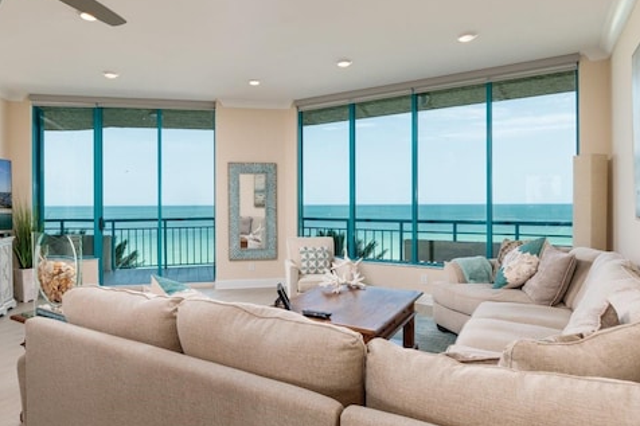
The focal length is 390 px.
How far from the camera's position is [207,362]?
1284 millimetres

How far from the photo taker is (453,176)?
17.0 ft

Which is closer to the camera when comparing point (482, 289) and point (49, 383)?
point (49, 383)

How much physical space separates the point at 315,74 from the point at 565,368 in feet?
13.5

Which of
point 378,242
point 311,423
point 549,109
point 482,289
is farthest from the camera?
point 378,242

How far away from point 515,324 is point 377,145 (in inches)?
131

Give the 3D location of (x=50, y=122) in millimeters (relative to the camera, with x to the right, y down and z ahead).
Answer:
(-3819, -1276, 5125)

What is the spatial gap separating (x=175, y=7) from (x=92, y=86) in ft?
8.65

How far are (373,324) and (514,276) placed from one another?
5.44 feet

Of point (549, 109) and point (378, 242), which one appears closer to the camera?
point (549, 109)

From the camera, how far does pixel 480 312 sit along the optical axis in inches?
124

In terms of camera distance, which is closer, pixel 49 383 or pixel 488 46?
pixel 49 383

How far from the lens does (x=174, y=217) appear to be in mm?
5945

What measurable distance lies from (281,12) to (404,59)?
66.9 inches

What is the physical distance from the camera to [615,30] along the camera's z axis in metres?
3.55

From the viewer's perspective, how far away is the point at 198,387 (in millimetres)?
1212

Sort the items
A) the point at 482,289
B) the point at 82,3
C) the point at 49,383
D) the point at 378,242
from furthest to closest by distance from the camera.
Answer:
1. the point at 378,242
2. the point at 482,289
3. the point at 82,3
4. the point at 49,383

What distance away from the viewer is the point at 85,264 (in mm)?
5215

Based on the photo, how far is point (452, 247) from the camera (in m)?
5.35

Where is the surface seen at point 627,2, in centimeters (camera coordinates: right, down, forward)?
(218, -152, 304)

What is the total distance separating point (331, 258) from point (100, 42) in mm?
3548

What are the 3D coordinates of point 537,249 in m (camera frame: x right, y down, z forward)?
(1.94, 0.32, 3.80)

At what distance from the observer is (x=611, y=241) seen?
160 inches
